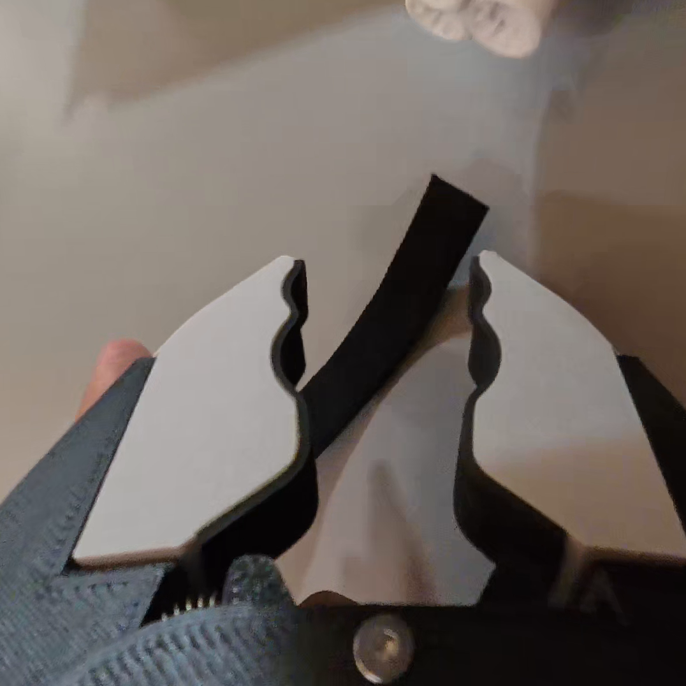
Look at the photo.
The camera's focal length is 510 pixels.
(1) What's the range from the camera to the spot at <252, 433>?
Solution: 0.081 metres, roughly.
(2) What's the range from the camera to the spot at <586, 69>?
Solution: 0.156 metres, roughly.
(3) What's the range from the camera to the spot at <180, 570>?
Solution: 0.067 metres, roughly.
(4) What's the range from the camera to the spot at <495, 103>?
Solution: 0.171 metres, roughly.
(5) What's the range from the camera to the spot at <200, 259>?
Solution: 0.226 metres, roughly.
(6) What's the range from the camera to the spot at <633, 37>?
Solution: 0.150 metres, roughly.
